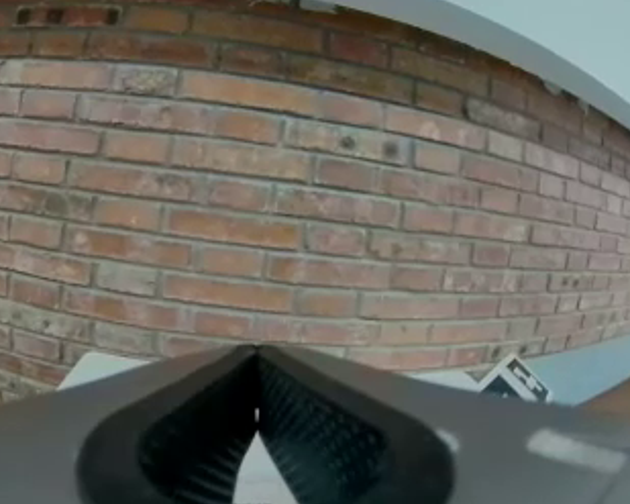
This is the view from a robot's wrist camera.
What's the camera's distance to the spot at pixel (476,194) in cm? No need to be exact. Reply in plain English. Roughly 60cm from the viewpoint.
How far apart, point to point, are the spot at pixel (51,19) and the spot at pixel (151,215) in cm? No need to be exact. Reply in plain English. That's roughly 41cm.
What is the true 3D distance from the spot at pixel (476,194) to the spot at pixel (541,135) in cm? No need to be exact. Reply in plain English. About 25cm.
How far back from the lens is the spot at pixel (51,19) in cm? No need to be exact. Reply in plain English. The depth is 32cm.
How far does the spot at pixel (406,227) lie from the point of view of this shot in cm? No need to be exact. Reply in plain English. Its depth is about 57cm.
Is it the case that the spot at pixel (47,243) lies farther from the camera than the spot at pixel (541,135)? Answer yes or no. No
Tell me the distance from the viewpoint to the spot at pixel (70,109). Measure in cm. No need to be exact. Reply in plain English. I'd say 37cm.
